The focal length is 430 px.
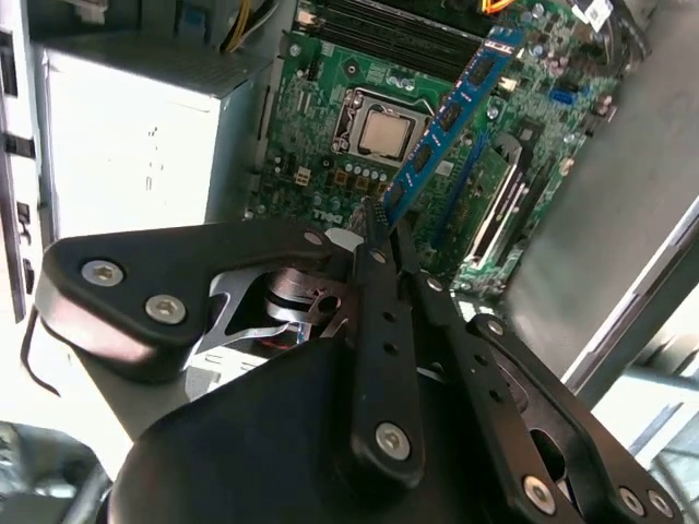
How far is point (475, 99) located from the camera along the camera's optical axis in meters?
0.146

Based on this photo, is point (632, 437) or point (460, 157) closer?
point (460, 157)

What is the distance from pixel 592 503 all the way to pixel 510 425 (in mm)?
23

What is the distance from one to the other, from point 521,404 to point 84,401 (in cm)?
9.3

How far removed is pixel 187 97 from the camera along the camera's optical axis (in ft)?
0.642

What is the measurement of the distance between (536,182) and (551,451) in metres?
0.300

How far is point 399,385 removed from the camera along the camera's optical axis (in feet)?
0.254

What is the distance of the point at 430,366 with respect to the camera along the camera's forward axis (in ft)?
0.335

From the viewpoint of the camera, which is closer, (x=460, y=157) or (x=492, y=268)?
(x=460, y=157)

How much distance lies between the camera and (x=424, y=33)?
299mm

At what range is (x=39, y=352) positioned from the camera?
0.259ft

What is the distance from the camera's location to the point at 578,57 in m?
0.310

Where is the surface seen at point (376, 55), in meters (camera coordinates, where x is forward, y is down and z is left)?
(0.312, -0.147, -0.020)

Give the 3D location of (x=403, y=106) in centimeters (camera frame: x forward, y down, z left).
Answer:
(32.9, -11.6, -4.2)

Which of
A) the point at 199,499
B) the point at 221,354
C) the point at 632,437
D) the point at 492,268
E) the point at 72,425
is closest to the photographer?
the point at 199,499

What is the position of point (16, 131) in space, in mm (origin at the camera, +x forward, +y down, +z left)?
(195, -58, 151)

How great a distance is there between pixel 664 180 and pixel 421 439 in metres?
0.275

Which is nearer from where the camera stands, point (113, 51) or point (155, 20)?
point (113, 51)

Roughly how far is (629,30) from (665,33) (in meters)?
0.059

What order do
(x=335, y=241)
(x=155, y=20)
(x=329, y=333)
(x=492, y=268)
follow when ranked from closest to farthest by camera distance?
(x=329, y=333)
(x=335, y=241)
(x=155, y=20)
(x=492, y=268)

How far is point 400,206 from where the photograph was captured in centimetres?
15.9

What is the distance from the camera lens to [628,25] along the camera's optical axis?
9.92 inches

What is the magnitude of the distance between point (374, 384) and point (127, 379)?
0.042 meters
